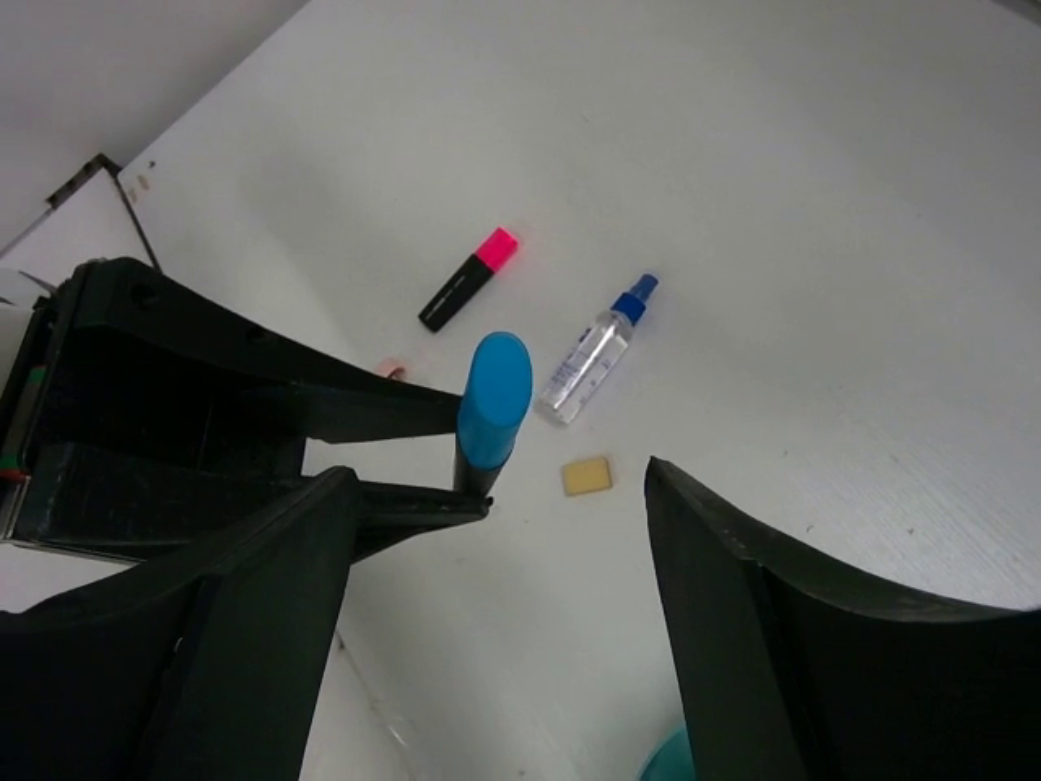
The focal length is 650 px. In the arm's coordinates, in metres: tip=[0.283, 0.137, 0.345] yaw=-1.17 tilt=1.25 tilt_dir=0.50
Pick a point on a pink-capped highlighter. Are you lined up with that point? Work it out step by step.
Pink-capped highlighter: pixel (496, 251)
Going straight down, the gripper lands at: (656, 580)
Error right in the picture ≈ -0.109 m
Error up in the picture ≈ 0.268 m
Picture right, in the arm's axes = (cos(yaw), sin(yaw)) = (cos(-1.17), sin(-1.17)) = (0.390, -0.921)
Picture up, in the arm's axes = (-sin(yaw), cos(yaw)) = (0.921, 0.390)
Move = error right × picture right + error up × picture up = -0.109 × (0.390, -0.921) + 0.268 × (0.921, 0.390) = (0.204, 0.205) m
New position = tip + move = (0.283, 0.137) + (0.204, 0.205) = (0.487, 0.342) m
Distance to move = √(0.204² + 0.205²) = 0.289 m
Lined up (within 0.02 m)? 0.289 ≥ 0.02, so no
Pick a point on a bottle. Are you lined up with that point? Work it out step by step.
Bottle: pixel (605, 340)
Going straight down, the gripper lands at: (656, 580)
Error right in the picture ≈ -0.021 m
Error up in the picture ≈ 0.169 m
Picture right, in the arm's axes = (cos(yaw), sin(yaw)) = (cos(-1.17), sin(-1.17)) = (0.390, -0.921)
Picture up, in the arm's axes = (-sin(yaw), cos(yaw)) = (0.921, 0.390)
Move = error right × picture right + error up × picture up = -0.021 × (0.390, -0.921) + 0.169 × (0.921, 0.390) = (0.147, 0.085) m
New position = tip + move = (0.283, 0.137) + (0.147, 0.085) = (0.430, 0.222) m
Distance to move = √(0.147² + 0.085²) = 0.170 m
Lined up (within 0.02 m)? 0.170 ≥ 0.02, so no
